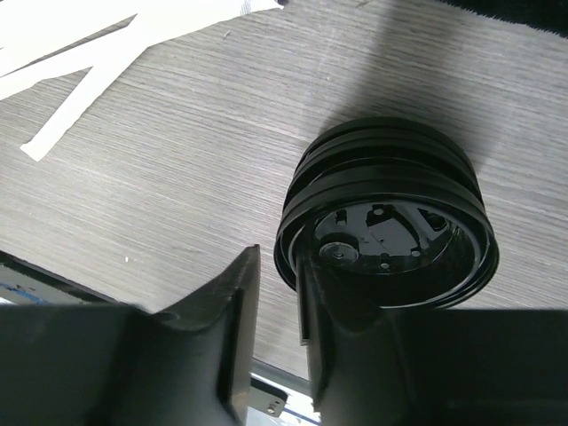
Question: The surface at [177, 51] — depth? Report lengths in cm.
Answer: 18.4 cm

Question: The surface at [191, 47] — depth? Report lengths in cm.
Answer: 18.0 cm

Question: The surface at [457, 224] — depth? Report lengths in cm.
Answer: 12.8 cm

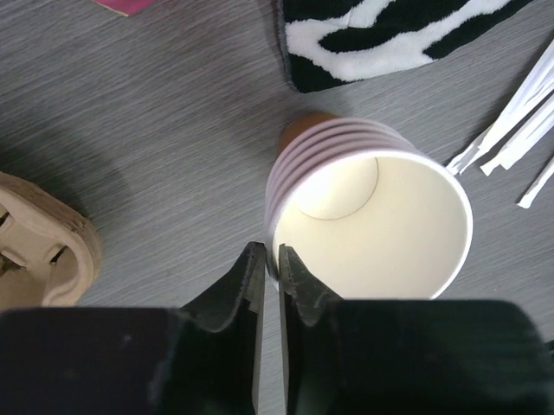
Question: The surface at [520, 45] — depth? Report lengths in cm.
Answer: 25.8 cm

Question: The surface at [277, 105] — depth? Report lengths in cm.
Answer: 25.7 cm

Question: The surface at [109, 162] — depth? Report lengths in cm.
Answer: 26.0 cm

